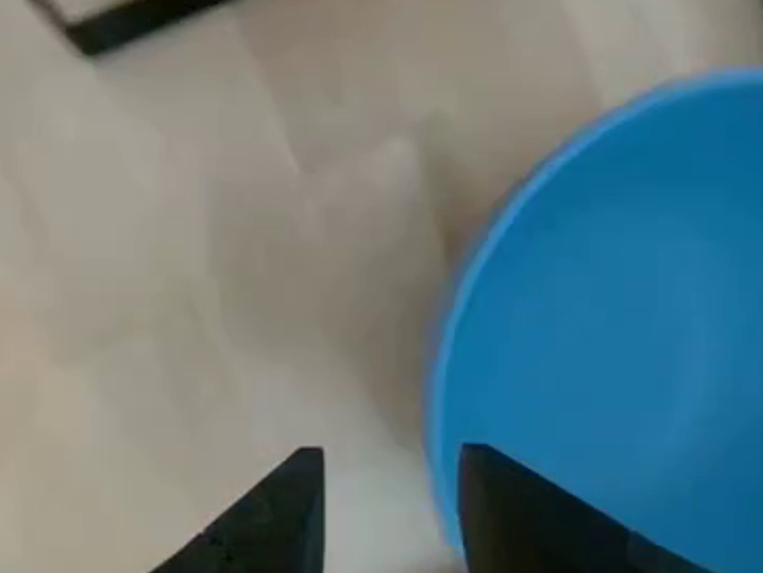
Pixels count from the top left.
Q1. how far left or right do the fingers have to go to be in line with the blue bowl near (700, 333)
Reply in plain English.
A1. It's 11.4 cm to the right.

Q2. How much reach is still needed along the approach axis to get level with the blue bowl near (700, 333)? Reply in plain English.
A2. 11.5 cm or so.

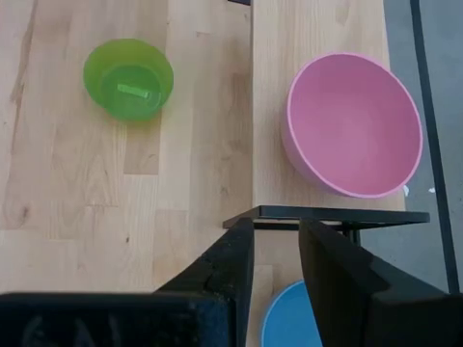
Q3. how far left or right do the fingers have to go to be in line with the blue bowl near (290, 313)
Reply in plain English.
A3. It's 5.8 cm to the right.

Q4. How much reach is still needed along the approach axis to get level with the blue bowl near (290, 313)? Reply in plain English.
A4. 25.3 cm or so.

